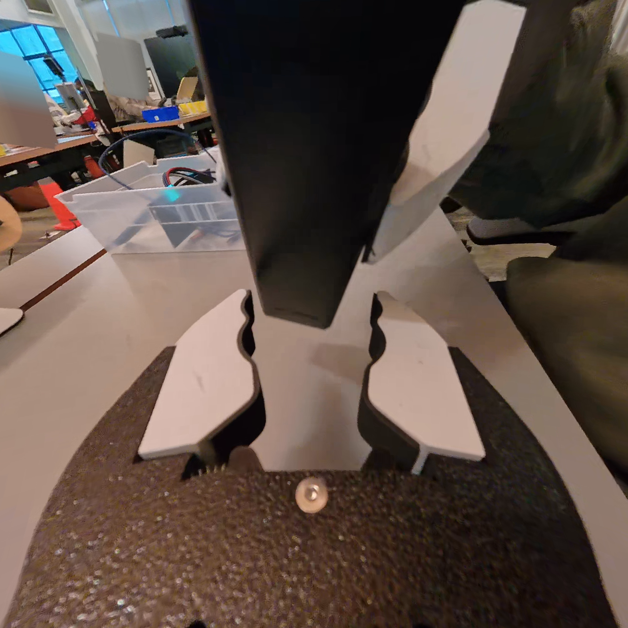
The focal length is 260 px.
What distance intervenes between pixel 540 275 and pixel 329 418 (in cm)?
26.5

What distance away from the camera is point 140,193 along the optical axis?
14.20 inches

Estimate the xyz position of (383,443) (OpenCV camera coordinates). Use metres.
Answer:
(0.019, 0.035, 0.071)

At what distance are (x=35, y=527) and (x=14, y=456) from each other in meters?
0.07

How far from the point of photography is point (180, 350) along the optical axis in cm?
8.7

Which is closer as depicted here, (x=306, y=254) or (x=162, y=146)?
(x=306, y=254)

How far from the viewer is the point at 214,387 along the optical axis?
75mm

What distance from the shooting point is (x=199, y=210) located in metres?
0.37

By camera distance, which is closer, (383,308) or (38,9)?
(383,308)

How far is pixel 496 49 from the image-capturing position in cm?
8.5

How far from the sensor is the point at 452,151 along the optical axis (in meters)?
0.09

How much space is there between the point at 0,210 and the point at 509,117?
522 mm

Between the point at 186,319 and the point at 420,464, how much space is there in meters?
0.30

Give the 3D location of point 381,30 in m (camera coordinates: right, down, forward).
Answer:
(0.011, -0.046, 0.043)

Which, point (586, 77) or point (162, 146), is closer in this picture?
point (586, 77)

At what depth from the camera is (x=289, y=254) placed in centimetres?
10.2

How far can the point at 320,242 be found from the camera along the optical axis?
0.09m

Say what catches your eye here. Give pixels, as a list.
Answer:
- clear plastic bin [136, 217]
